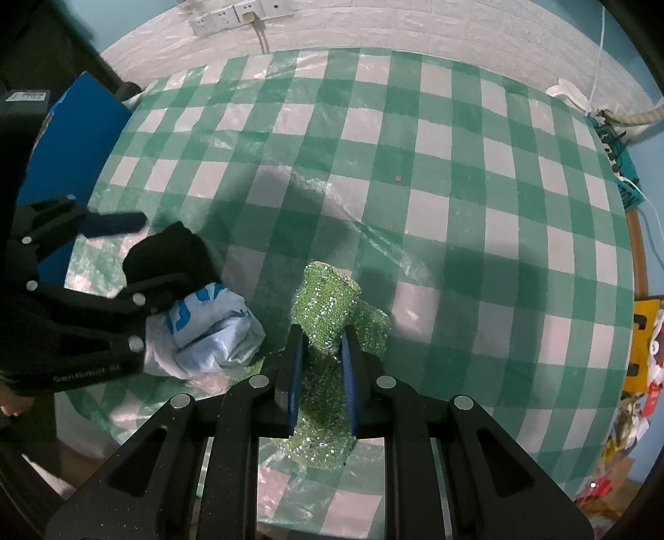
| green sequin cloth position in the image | (327,303) |
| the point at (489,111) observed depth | 16.1 cm |
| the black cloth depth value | 14.2 cm |
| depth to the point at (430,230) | 16.0 cm |
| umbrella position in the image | No umbrella in view |
